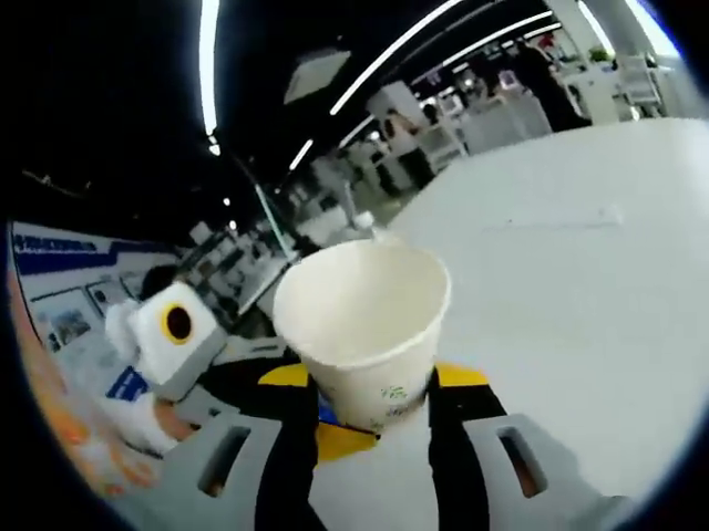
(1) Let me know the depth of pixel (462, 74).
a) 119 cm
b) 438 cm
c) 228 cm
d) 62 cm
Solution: c) 228 cm
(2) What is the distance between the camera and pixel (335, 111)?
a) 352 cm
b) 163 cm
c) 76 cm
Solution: a) 352 cm
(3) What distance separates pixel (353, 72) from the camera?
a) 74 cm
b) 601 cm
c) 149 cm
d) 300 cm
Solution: d) 300 cm
